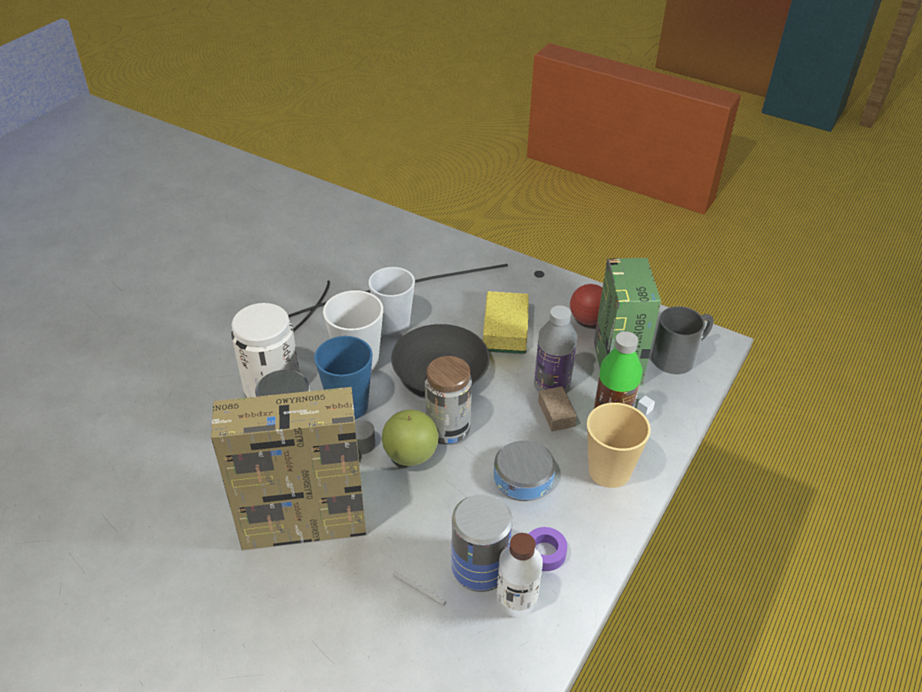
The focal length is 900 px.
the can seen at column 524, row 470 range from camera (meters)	1.24
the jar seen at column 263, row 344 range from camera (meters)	1.27
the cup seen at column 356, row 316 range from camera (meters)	1.41
